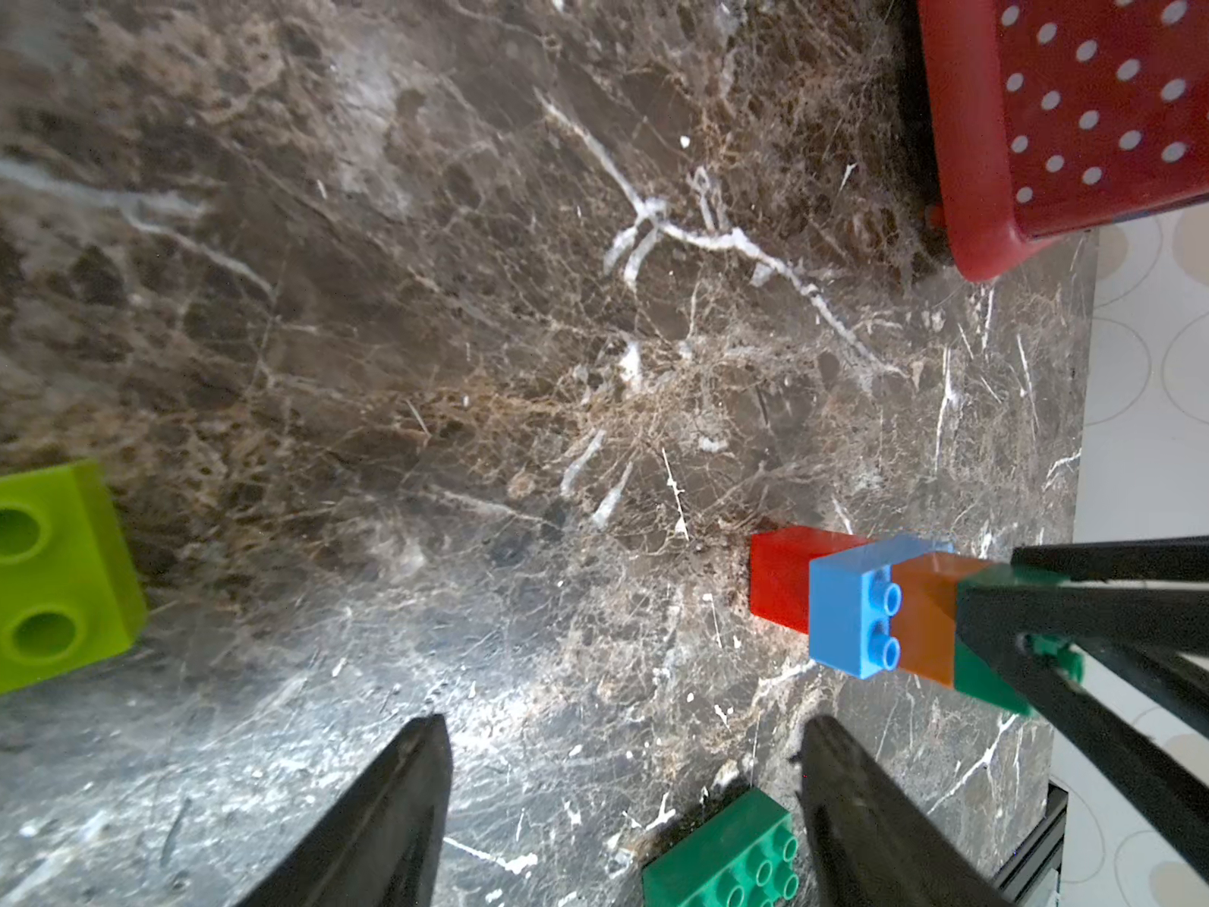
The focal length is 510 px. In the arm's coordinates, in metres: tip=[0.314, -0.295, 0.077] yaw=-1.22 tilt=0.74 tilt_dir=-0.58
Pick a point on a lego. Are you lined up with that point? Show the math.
Lego: pixel (856, 596)
Going straight down, the gripper lands at: (485, 631)
Gap right in the image ≈ 0.098 m
Gap up in the image ≈ 0.005 m
Image right, in the arm's axes = (cos(yaw), sin(yaw)) = (cos(-1.22), sin(-1.22)) = (0.344, -0.939)
Image up, in the arm's axes = (-sin(yaw), cos(yaw)) = (0.939, 0.344)
Move = gap right × image right + gap up × image up = 0.098 × (0.344, -0.939) + 0.005 × (0.939, 0.344) = (0.038, -0.090) m
Goal = tip + move = (0.314, -0.295) + (0.038, -0.090) = (0.352, -0.385) m
Distance to move = √(0.038² + (-0.090)²) = 0.098 m
Lined up (within 0.02 m)? 0.098 ≥ 0.02, so no
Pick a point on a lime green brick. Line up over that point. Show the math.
Lime green brick: pixel (21, 602)
Going straight down, the gripper lands at: (485, 631)
Gap right in the image ≈ -0.084 m
Gap up in the image ≈ 0.030 m
Image right, in the arm's axes = (cos(yaw), sin(yaw)) = (cos(-1.22), sin(-1.22)) = (0.344, -0.939)
Image up, in the arm's axes = (-sin(yaw), cos(yaw)) = (0.939, 0.344)
Move = gap right × image right + gap up × image up = -0.084 × (0.344, -0.939) + 0.030 × (0.939, 0.344) = (-0.001, 0.089) m
Goal = tip + move = (0.314, -0.295) + (-0.001, 0.089) = (0.313, -0.206) m
Distance to move = √((-0.001)² + 0.089²) = 0.089 m
Lined up to begin with (within 0.02 m)? 0.089 ≥ 0.02, so no
